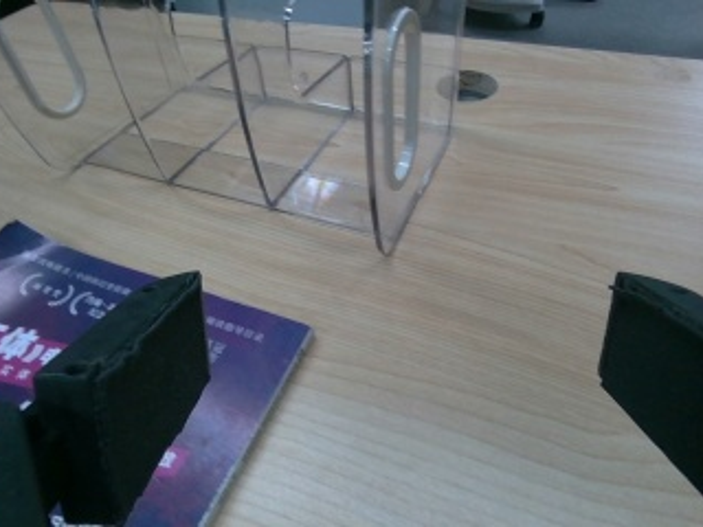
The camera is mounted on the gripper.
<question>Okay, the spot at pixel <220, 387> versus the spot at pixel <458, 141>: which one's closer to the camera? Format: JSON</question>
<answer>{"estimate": "spot at pixel <220, 387>"}</answer>
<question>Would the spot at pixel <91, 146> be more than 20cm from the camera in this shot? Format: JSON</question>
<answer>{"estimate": true}</answer>
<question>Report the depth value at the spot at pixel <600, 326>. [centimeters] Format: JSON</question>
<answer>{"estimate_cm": 21.5}</answer>
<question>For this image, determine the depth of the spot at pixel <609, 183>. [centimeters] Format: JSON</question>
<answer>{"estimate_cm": 27.9}</answer>
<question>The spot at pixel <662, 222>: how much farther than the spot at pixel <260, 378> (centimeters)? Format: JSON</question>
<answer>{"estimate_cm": 5.1}</answer>
